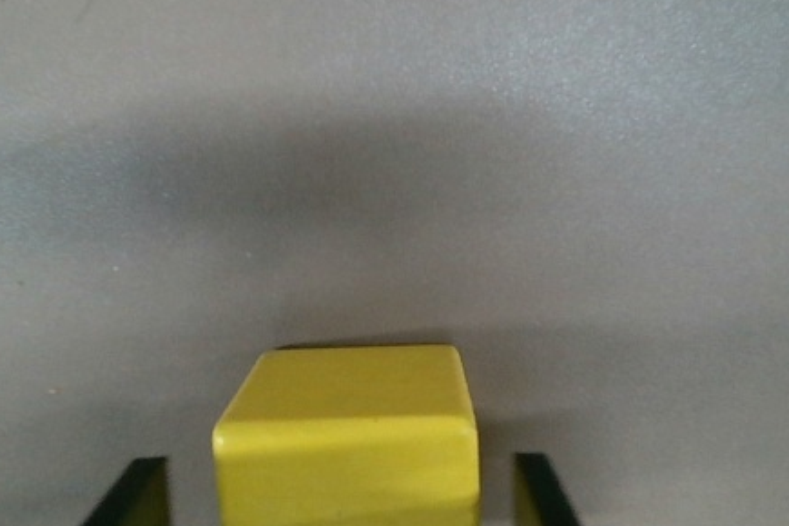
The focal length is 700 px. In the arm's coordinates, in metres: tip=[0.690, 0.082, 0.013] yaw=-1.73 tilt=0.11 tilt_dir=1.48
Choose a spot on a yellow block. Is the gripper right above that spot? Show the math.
Yellow block: pixel (343, 447)
Going straight down, the gripper lands at: (341, 477)
Gap right in the image ≈ 0.006 m
Gap up in the image ≈ 0.023 m
Image right, in the arm's axes = (cos(yaw), sin(yaw)) = (cos(-1.73), sin(-1.73)) = (-0.159, -0.987)
Image up, in the arm's axes = (-sin(yaw), cos(yaw)) = (0.987, -0.159)
Move = gap right × image right + gap up × image up = 0.006 × (-0.159, -0.987) + 0.023 × (0.987, -0.159) = (0.022, -0.010) m
Target = tip + move = (0.690, 0.082) + (0.022, -0.010) = (0.712, 0.072) m
Distance to move = √(0.022² + (-0.010)²) = 0.024 m
Lined up (within 0.02 m)? 0.024 ≥ 0.02, so no
